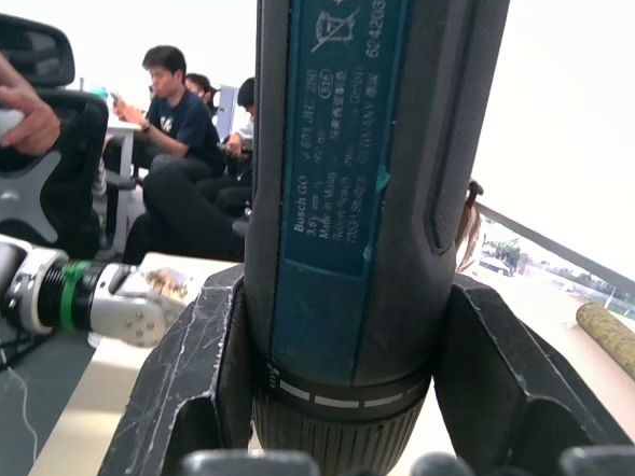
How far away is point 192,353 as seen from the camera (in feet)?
0.202

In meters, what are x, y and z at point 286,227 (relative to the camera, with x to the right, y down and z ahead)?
(-0.005, -0.002, 0.064)

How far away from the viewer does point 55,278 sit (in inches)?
12.56

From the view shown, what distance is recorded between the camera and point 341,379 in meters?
0.072

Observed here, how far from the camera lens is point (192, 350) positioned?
0.062 m

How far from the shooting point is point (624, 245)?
2.574 ft

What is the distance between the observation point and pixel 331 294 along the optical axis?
6.5 centimetres

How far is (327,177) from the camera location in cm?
6.0

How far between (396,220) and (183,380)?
37 millimetres

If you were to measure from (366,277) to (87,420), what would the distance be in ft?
1.202

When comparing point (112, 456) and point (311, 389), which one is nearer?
point (112, 456)

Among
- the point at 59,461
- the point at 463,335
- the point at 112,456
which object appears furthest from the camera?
the point at 59,461

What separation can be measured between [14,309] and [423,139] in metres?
0.358

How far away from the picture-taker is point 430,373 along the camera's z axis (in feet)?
0.271

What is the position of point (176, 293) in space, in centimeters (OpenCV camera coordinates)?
(-11.6, 4.6, 34.6)

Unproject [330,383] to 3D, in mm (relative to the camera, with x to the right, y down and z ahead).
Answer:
(2, 25, 72)

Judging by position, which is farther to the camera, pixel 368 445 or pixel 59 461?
pixel 59 461

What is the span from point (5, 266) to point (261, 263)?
33.8 centimetres

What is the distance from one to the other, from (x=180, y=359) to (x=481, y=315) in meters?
0.047

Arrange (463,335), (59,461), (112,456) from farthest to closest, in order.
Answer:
(59,461)
(463,335)
(112,456)

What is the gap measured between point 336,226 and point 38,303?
1.103 ft

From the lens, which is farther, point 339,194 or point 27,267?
point 27,267

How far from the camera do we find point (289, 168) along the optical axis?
0.061 metres
